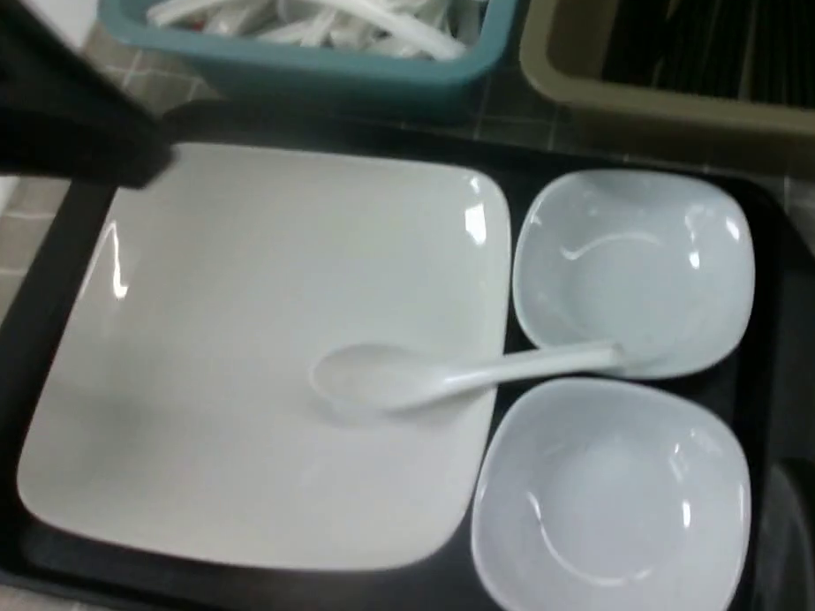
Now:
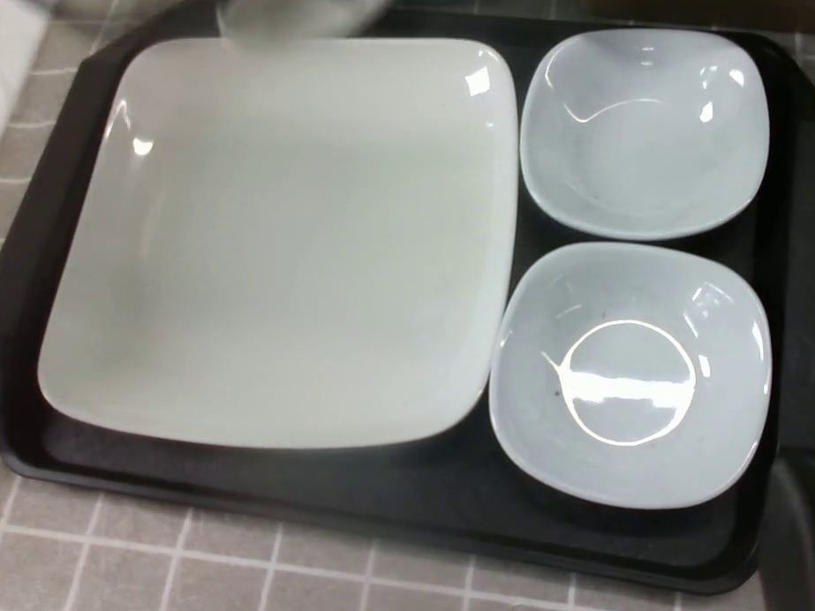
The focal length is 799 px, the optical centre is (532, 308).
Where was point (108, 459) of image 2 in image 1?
[81, 571]
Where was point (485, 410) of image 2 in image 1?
[466, 534]
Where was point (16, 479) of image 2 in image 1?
out of view
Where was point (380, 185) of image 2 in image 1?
[373, 302]
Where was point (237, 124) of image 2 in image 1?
[236, 232]
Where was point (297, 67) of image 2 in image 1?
[299, 178]
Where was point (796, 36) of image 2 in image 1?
[785, 180]
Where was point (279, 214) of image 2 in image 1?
[272, 325]
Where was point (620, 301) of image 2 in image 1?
[604, 437]
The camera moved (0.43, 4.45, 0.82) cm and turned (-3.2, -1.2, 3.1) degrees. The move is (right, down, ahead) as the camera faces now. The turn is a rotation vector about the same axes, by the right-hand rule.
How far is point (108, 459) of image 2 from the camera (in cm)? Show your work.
In image 1: (81, 571)
Lens distortion: small
With the camera's turn undone = (81, 571) rotated by (3.2, 1.2, -3.1) degrees = (124, 542)
Parallax in y = 542 − 459 = 83 px
Pixels from centre = 542 − 308 = 234 px
Depth = (focal length × move down − pixels from centre × move ahead) / parallax = (799 × 4.45 − 234 × 0.82) / 83 = (3555.55 − 191.88) / 83 = 3363.67 / 83 = 40.5 cm
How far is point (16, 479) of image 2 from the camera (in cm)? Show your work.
In image 1: out of view, so can't triangulate
Depth by eye ≈ 41.3 cm
